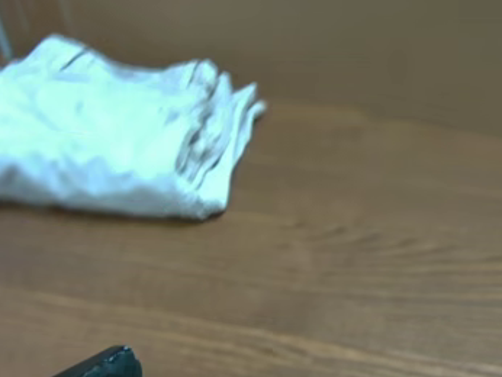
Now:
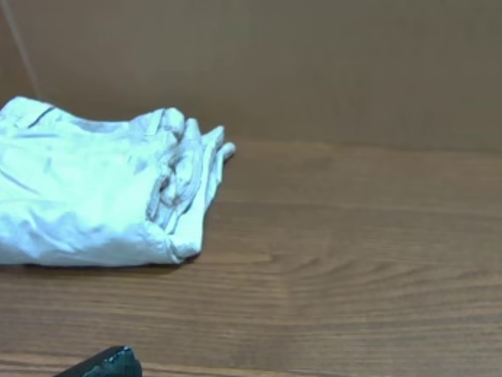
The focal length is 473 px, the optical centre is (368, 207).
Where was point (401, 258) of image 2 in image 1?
[427, 235]
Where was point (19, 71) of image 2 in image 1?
[53, 9]
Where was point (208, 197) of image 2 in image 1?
[236, 155]
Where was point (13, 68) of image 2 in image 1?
[48, 6]
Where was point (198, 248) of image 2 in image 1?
[223, 206]
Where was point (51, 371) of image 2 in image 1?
[73, 314]
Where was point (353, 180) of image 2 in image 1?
[382, 152]
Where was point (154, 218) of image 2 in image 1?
[182, 171]
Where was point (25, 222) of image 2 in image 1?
[55, 162]
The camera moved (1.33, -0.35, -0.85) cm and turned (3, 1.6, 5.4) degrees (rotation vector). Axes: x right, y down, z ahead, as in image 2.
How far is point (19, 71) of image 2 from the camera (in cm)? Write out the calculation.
Match in image 1: (53, 9)
Lens distortion: small
Without the rotation = (53, 9) rotated by (-3, -1.6, -5.4) degrees = (24, 65)
Shift in y = 65 - 71 = -6 px, too small to triangulate
Depth: about 58.0 cm
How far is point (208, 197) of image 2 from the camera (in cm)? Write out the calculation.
Match in image 1: (236, 155)
Lens distortion: small
Without the rotation = (236, 155) rotated by (-3, -1.6, -5.4) degrees = (219, 193)
Shift in x = 219 - 208 = 11 px
Pixels from centre = 219 - 368 = -149 px
Depth = (focal length * move right - pixels from centre * move ahead) / shift = (473 * 1.33 - (-149) * (-0.85)) / 11 = (629.09 - 126.65) / 11 = 502.44 / 11 = 45.7 cm
